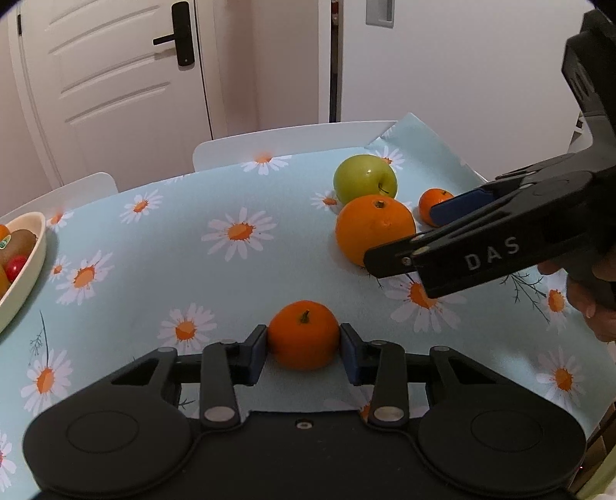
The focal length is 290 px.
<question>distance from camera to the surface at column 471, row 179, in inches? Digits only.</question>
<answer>9.6</answer>
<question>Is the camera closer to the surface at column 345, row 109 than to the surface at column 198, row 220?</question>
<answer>no</answer>
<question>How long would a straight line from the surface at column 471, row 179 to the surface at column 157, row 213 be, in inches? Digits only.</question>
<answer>12.6</answer>
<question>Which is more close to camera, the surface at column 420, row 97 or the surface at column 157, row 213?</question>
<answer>surface at column 157, row 213</answer>
